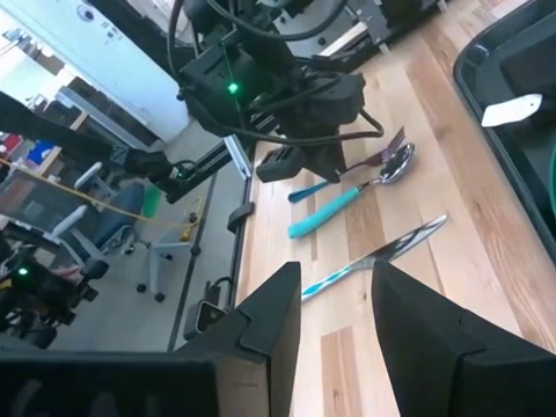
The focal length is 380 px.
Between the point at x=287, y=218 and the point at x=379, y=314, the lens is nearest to the point at x=379, y=314.
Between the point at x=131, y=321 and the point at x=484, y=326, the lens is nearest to the point at x=484, y=326.
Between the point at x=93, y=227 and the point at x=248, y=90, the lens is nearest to the point at x=248, y=90.
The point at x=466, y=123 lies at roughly 0.409 meters from the camera.
